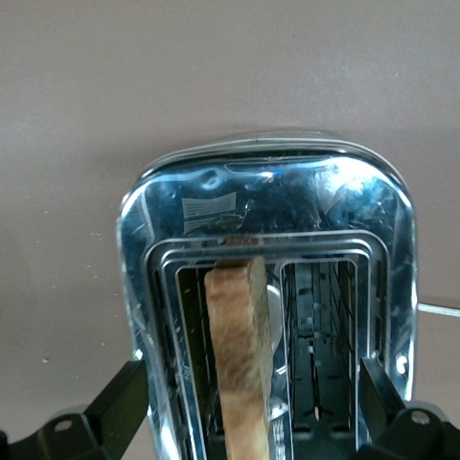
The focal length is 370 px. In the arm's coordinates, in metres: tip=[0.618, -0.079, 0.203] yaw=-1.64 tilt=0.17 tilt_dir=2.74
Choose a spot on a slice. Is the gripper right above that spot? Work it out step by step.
Slice: pixel (241, 355)
Going straight down, the gripper lands at: (255, 356)
Error right in the image ≈ -0.007 m
Error up in the image ≈ 0.001 m
Image right, in the arm's axes = (cos(yaw), sin(yaw)) = (cos(-1.64), sin(-1.64)) = (-0.069, -0.998)
Image up, in the arm's axes = (-sin(yaw), cos(yaw)) = (0.998, -0.069)
Move = error right × image right + error up × image up = -0.007 × (-0.069, -0.998) + 0.001 × (0.998, -0.069) = (0.001, 0.007) m
Target = tip + move = (0.618, -0.079) + (0.001, 0.007) = (0.619, -0.072) m
Length of the move = √(0.001² + 0.007²) = 0.007 m
Lined up (within 0.02 m)? 0.007 < 0.02, so yes
